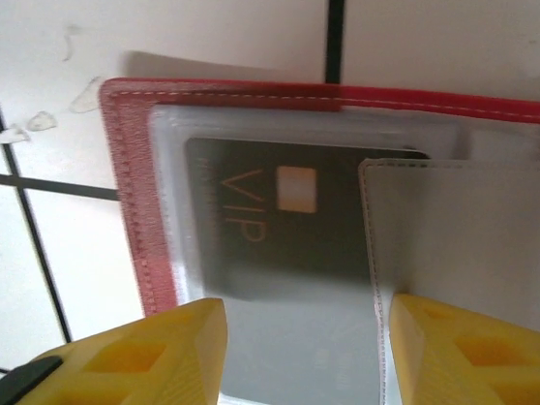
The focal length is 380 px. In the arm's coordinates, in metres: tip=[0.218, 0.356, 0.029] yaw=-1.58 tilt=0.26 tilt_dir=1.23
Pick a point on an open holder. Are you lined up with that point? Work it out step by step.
Open holder: pixel (127, 192)
Spot straight below the gripper: (312, 304)
Error right in the picture ≈ -0.051 m
Error up in the picture ≈ 0.026 m
Picture right, in the arm's axes = (cos(yaw), sin(yaw)) = (cos(-1.58), sin(-1.58)) = (-0.009, -1.000)
Picture up, in the arm's axes = (-sin(yaw), cos(yaw)) = (1.000, -0.009)
Move = error right · picture right + error up · picture up = -0.051 · (-0.009, -1.000) + 0.026 · (1.000, -0.009) = (0.026, 0.051) m
Goal = tip + move = (0.218, 0.356) + (0.026, 0.051) = (0.244, 0.407) m
Length of the move = √(0.026² + 0.051²) = 0.057 m
Lined up (within 0.02 m)? 0.057 ≥ 0.02, so no
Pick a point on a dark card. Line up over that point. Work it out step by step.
Dark card: pixel (272, 221)
Spot straight below the gripper: (312, 304)
Error right in the picture ≈ -0.008 m
Error up in the picture ≈ 0.023 m
Picture right, in the arm's axes = (cos(yaw), sin(yaw)) = (cos(-1.58), sin(-1.58)) = (-0.009, -1.000)
Picture up, in the arm's axes = (-sin(yaw), cos(yaw)) = (1.000, -0.009)
Move = error right · picture right + error up · picture up = -0.008 · (-0.009, -1.000) + 0.023 · (1.000, -0.009) = (0.023, 0.008) m
Goal = tip + move = (0.218, 0.356) + (0.023, 0.008) = (0.241, 0.364) m
Length of the move = √(0.023² + 0.008²) = 0.024 m
Lined up to begin with (within 0.02 m)? 0.024 ≥ 0.02, so no
